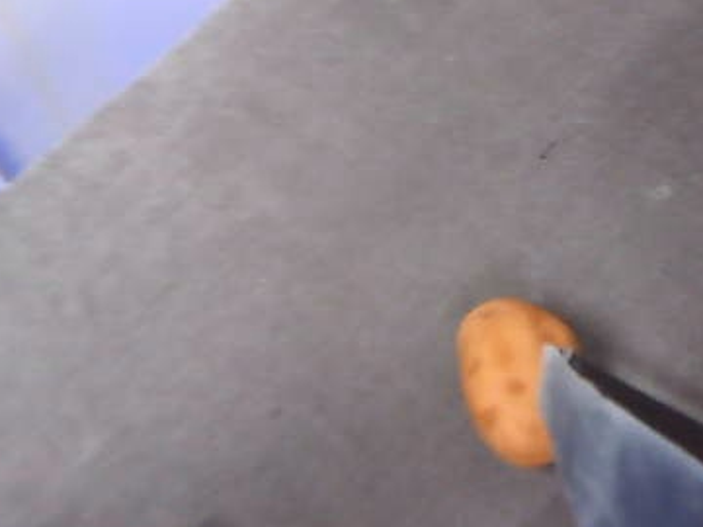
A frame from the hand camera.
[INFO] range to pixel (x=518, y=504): 46.8 cm.
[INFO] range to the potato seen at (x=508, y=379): 45.2 cm.
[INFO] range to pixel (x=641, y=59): 59.3 cm.
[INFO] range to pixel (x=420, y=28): 66.4 cm.
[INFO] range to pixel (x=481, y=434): 49.1 cm.
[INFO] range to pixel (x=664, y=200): 53.5 cm.
